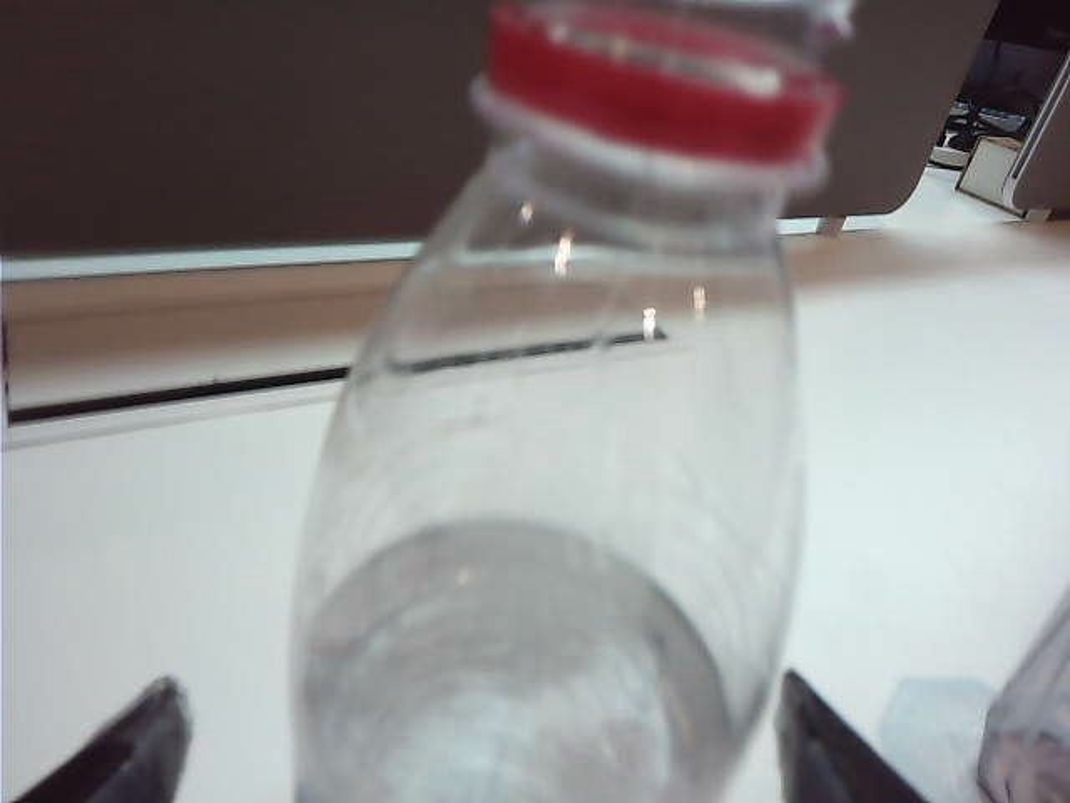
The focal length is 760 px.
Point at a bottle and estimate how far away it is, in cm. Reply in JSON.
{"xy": [547, 567], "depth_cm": 31.5}
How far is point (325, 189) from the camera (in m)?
0.485
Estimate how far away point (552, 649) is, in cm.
27.9
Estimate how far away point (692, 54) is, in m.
0.555
